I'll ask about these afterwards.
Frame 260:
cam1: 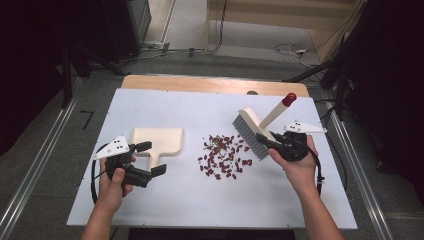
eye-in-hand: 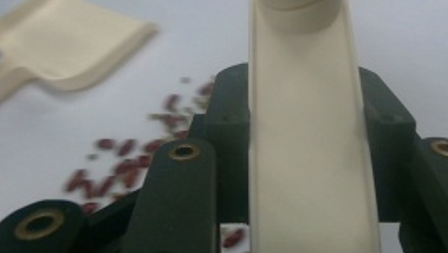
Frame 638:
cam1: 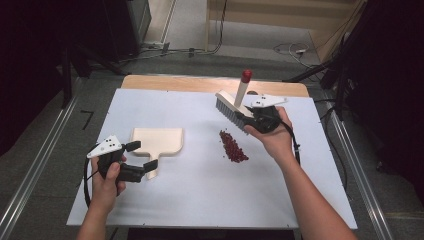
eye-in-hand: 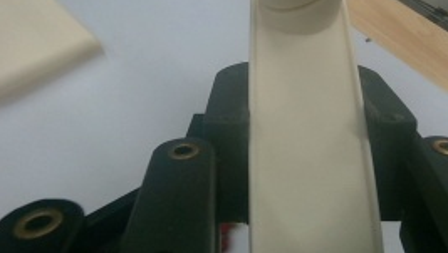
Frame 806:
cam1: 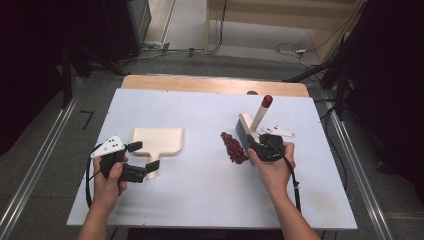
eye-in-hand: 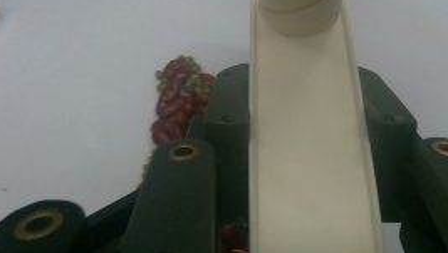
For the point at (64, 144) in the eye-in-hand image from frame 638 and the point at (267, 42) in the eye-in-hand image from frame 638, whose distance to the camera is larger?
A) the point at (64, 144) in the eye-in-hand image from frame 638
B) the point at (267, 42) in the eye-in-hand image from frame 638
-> A)
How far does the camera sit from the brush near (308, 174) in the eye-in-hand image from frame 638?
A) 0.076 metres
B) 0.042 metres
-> A)
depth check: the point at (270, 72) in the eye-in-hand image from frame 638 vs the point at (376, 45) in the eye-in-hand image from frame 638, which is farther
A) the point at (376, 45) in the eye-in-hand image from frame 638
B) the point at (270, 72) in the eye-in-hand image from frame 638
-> A)
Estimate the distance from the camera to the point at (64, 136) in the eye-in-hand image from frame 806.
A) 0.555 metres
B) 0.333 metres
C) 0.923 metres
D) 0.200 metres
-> D)
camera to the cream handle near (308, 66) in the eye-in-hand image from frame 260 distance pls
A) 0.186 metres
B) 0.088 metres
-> B)
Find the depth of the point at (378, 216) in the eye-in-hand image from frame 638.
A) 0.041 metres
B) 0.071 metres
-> B)
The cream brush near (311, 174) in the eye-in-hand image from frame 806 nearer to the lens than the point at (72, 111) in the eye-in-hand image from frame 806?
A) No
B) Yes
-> B)
